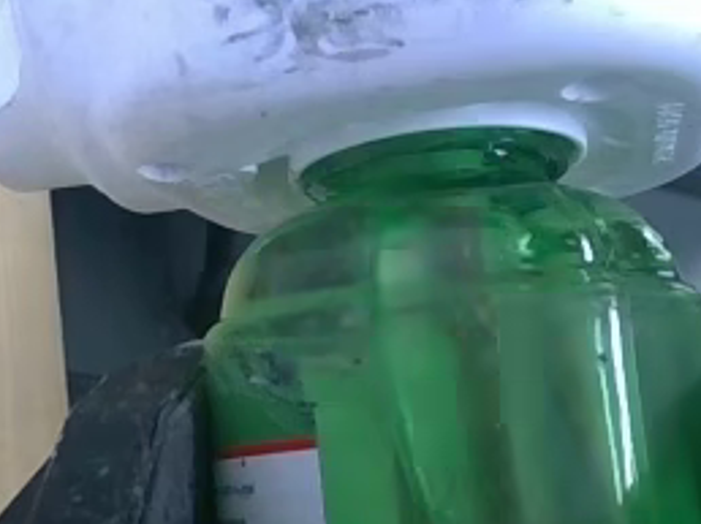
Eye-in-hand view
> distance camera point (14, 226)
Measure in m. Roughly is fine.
0.33 m
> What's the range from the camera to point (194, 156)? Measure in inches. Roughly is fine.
3 in
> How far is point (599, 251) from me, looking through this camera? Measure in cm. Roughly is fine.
8 cm
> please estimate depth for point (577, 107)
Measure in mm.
81 mm
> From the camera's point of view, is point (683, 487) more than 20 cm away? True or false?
false
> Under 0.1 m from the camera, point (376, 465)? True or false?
true
